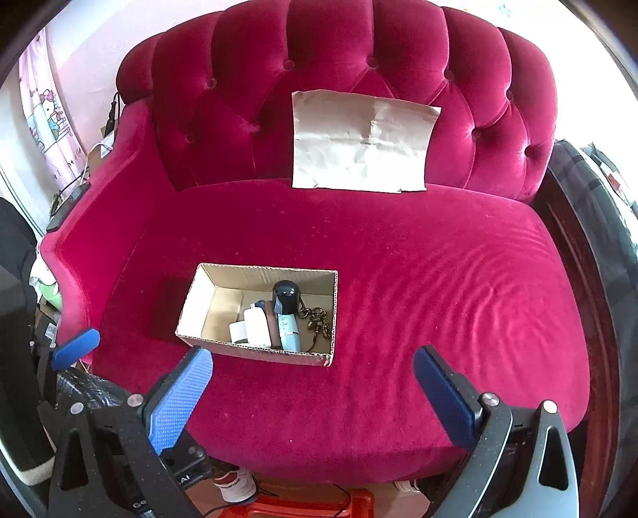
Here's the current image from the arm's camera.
<question>Which is nearer to the camera, would you say: the surface at (267, 387) or the surface at (236, 186)?</question>
<answer>the surface at (267, 387)</answer>
<question>Quick one: the surface at (262, 336) nearer the lens than the sofa located at (439, 279)?</question>
<answer>yes</answer>
<question>Who is nearer to the camera, the surface at (270, 153) or the surface at (310, 452)?</question>
<answer>the surface at (310, 452)</answer>
<question>Estimate the camera's range to the surface at (371, 298). No need to be exact.</question>
<answer>0.38m</answer>
